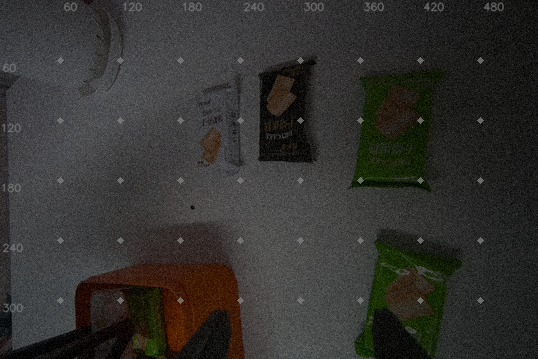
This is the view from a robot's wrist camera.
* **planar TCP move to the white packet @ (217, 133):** left: 0.080 m / up: 0.020 m
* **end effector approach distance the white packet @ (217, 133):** 0.172 m
